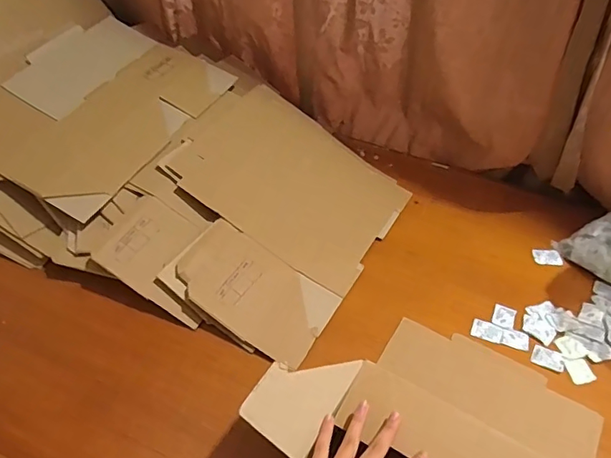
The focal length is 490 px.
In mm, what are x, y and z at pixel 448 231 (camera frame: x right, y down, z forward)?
(239, 4, 824)

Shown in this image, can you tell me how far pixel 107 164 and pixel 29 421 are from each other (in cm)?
43.8

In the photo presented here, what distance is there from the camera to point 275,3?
35.84 inches

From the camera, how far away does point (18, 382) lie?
650mm

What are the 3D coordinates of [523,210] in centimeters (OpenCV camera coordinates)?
(38.8, -3.4, 87.3)

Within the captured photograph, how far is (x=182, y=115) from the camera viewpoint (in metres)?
0.862

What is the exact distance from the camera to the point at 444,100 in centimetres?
85.2

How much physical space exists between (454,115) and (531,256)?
0.274m

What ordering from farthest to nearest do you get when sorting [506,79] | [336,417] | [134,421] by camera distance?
[506,79], [134,421], [336,417]

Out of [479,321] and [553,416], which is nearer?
[553,416]

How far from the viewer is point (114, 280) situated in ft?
2.396

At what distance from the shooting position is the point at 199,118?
86.2 centimetres

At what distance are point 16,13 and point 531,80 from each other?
37.36 inches

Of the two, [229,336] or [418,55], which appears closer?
[229,336]

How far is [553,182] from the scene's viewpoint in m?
0.817

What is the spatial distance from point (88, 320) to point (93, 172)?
0.934 feet

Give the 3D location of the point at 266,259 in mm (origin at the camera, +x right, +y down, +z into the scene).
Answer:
(-59, 46, 735)

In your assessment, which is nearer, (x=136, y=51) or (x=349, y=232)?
(x=349, y=232)

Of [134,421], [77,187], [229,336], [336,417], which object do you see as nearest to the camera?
[336,417]

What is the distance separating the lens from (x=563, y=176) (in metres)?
0.784

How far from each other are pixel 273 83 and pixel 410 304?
593 mm

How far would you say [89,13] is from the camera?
1.069m

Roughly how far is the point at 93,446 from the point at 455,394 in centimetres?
44.8
